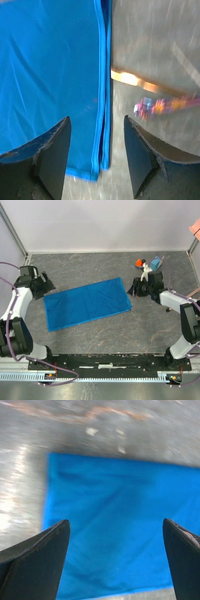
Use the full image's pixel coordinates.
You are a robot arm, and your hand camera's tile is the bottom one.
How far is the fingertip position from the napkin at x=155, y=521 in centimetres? about 16.5 cm
